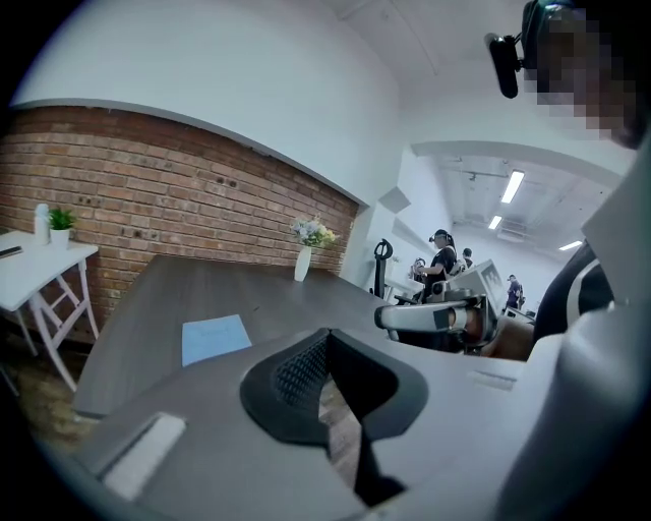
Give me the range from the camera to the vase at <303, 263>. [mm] 862 millimeters
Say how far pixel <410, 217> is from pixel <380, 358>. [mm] 2314 millimeters
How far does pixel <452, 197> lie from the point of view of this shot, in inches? 135.0 inches
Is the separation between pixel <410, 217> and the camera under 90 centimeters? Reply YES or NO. NO
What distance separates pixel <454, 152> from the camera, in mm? 951 millimeters
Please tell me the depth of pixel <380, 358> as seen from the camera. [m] 0.063 meters
